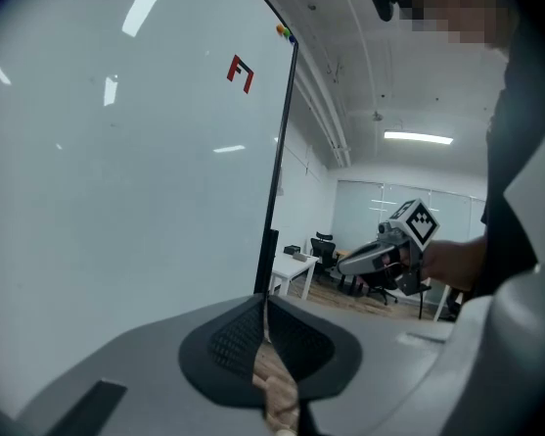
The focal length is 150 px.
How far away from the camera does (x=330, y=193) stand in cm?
345.4

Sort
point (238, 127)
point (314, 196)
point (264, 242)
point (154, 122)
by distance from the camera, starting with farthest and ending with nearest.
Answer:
1. point (314, 196)
2. point (264, 242)
3. point (238, 127)
4. point (154, 122)

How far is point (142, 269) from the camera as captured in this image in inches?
4.52

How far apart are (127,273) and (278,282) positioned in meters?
2.158

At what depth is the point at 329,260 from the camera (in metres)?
2.869

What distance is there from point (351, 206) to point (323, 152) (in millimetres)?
1363

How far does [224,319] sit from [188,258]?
0.123 m

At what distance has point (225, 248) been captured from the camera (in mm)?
213

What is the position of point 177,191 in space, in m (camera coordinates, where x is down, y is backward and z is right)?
(-0.030, -0.141, -0.103)

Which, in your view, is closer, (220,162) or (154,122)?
(154,122)

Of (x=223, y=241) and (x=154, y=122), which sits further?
(x=223, y=241)

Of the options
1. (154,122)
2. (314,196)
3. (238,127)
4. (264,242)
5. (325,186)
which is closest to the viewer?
(154,122)

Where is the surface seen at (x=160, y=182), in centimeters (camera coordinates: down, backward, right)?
(-3.7, -12.4, -11.2)

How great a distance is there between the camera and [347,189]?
3.277 metres

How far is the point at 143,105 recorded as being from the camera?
0.297 ft

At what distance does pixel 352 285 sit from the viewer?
8.199 ft

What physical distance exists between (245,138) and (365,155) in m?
3.910

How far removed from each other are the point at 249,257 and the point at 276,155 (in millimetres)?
209

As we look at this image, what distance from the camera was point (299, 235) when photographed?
102.18 inches

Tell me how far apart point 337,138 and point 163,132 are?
117.45 inches

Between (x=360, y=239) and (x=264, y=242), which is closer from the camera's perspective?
(x=264, y=242)

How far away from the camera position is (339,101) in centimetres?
201.0

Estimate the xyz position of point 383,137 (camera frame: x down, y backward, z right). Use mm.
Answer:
(-1651, -2491, 2297)
